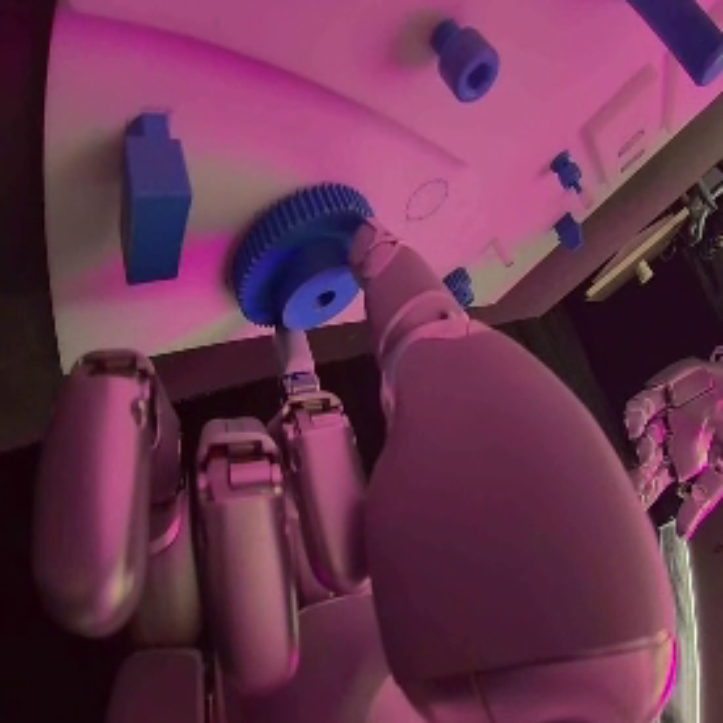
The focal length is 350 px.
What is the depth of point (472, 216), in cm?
19.7
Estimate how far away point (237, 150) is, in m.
0.083
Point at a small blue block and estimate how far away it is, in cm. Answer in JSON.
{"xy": [155, 195], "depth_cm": 5.5}
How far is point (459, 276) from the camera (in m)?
0.247
